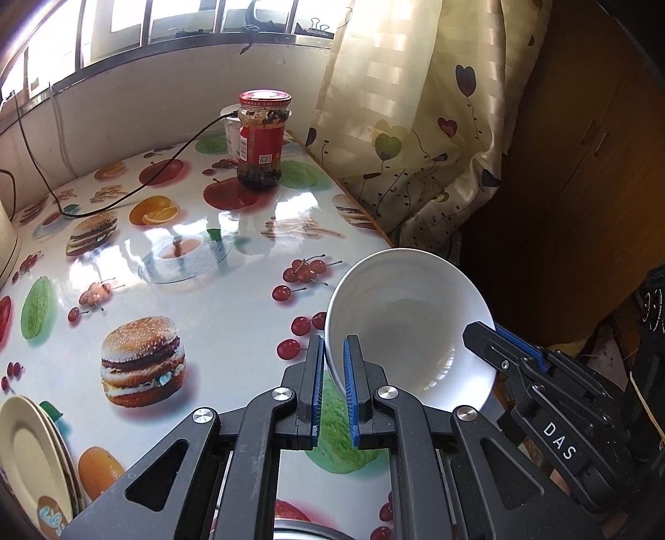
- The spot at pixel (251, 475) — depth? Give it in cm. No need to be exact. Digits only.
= 4
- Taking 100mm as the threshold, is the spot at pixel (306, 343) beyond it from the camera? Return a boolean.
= true
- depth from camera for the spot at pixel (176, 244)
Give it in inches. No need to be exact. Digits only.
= 10
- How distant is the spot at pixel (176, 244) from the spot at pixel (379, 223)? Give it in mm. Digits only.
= 370
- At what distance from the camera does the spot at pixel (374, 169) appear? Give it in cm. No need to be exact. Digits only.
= 45
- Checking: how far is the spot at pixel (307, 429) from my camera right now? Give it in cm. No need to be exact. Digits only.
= 7
